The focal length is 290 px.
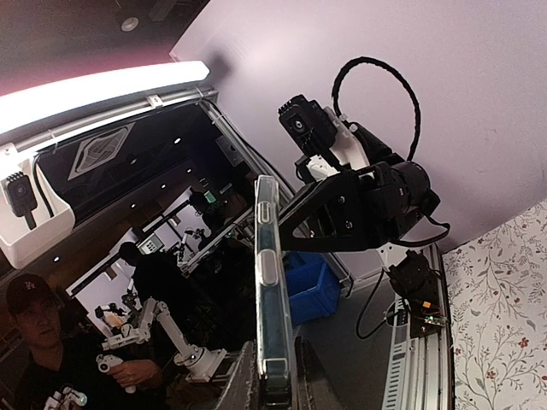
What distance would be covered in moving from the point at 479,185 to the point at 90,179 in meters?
4.885

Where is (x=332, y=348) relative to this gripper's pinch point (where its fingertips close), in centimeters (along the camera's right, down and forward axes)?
(14.5, 32.1, 58.4)

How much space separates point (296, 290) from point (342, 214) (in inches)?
31.41

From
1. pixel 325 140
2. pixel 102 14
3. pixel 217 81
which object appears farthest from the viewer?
pixel 102 14

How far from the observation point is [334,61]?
0.635 m

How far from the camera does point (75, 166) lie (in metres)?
3.126

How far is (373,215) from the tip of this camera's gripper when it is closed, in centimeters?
16.0

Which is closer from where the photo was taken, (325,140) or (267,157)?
(325,140)

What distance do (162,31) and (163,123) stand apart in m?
2.044

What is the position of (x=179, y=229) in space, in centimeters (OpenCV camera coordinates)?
(-132.5, 35.5, 388.2)

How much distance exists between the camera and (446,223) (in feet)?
2.310

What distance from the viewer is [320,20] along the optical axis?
0.599 m

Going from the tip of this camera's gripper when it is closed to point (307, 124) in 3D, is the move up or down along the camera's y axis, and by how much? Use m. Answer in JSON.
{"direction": "up", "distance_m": 0.120}

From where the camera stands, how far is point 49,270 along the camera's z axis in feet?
11.383

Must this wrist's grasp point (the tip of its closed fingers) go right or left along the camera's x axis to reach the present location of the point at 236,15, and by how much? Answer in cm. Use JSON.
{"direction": "left", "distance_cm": 10.3}

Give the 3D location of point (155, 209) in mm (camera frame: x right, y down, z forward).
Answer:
(-2149, 109, 4982)

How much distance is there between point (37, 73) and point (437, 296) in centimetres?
275.4

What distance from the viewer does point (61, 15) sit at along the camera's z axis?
1.370 m

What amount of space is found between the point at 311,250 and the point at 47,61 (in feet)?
8.320

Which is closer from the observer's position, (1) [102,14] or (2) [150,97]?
(2) [150,97]

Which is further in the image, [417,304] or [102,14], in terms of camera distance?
[102,14]

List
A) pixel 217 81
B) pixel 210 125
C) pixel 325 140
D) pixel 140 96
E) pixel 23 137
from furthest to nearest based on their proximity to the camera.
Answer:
pixel 210 125 → pixel 217 81 → pixel 140 96 → pixel 23 137 → pixel 325 140

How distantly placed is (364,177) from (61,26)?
2.402m

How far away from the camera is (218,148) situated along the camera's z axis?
3.113 ft

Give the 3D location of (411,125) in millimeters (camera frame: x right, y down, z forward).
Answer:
(331, -188, 638)

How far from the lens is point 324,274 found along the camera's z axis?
82.9 cm

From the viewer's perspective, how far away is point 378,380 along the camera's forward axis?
488 mm
